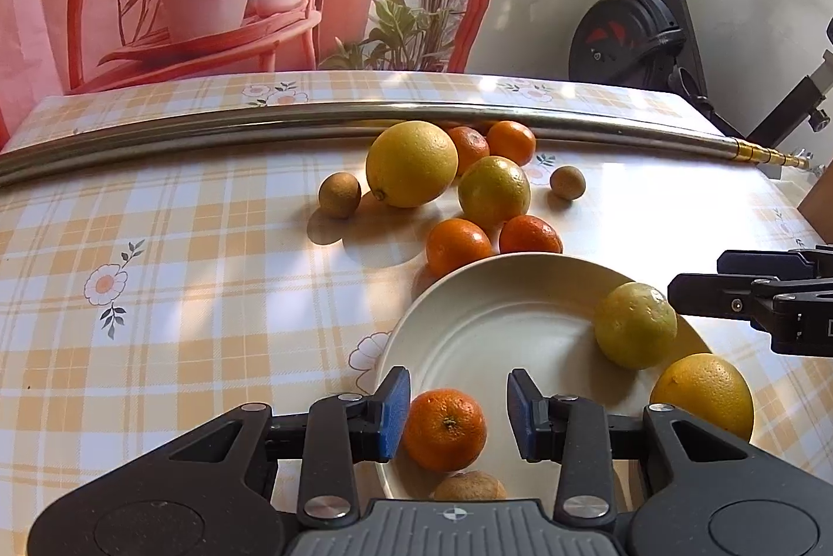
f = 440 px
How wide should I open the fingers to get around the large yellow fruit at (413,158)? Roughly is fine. The large yellow fruit at (413,158): about 6 centimeters.
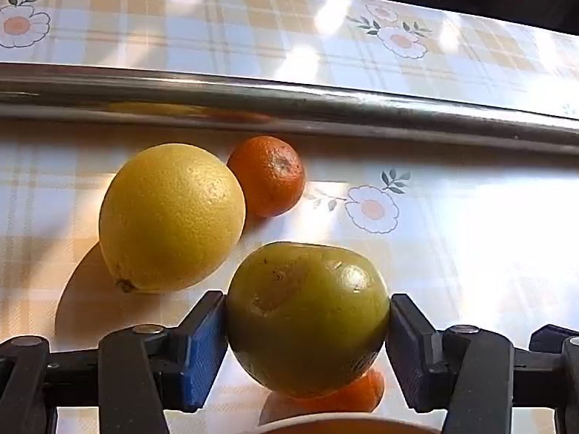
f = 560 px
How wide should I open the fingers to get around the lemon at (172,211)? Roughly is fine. The lemon at (172,211): about 6 centimeters.
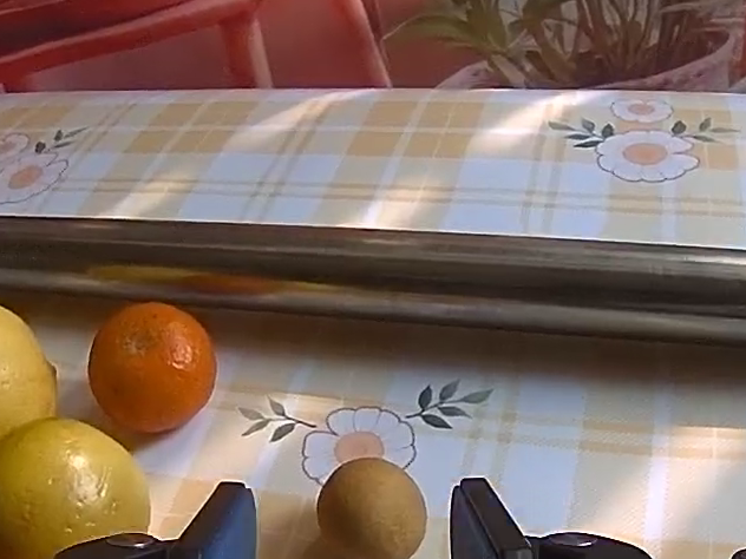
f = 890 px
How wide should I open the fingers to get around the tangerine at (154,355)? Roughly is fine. The tangerine at (154,355): about 4 centimeters.
